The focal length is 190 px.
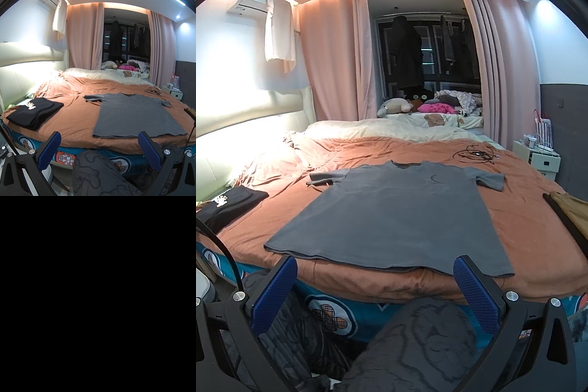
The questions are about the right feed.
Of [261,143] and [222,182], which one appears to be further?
[261,143]

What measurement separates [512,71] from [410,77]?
1.21m

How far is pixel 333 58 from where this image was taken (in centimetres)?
153.1

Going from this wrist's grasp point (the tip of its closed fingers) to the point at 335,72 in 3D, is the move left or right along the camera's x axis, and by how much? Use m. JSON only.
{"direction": "left", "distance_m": 0.540}

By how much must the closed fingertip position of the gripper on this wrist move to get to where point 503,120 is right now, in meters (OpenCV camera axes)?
(1.125, -0.789, 1.429)

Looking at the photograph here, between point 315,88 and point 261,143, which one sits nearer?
point 261,143

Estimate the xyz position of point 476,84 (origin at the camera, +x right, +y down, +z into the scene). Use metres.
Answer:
(1.010, -1.282, 1.805)

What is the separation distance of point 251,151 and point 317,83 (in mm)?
1172

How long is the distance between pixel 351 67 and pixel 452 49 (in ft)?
3.92

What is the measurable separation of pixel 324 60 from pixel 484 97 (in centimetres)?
164.3

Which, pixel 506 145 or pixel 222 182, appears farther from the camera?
pixel 506 145

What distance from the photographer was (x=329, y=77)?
1638mm

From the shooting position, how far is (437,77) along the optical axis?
7.121 ft

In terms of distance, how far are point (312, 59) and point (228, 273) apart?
2.12 m

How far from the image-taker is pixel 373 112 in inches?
66.79

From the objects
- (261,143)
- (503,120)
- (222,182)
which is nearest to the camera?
(222,182)

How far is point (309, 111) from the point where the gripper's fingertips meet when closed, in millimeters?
2176

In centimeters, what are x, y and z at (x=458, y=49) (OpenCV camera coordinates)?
(83.4, -173.7, 168.8)

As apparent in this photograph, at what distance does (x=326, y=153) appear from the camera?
121.7 centimetres

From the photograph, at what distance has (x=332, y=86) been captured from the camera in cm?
169.1

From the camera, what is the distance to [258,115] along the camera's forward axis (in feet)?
3.57

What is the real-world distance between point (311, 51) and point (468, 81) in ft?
5.95

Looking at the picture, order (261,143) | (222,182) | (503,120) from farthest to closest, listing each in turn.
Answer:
1. (503,120)
2. (261,143)
3. (222,182)

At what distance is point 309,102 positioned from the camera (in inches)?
71.91

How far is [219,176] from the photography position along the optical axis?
0.71m

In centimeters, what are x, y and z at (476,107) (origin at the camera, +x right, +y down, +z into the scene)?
(85.6, -87.5, 164.0)
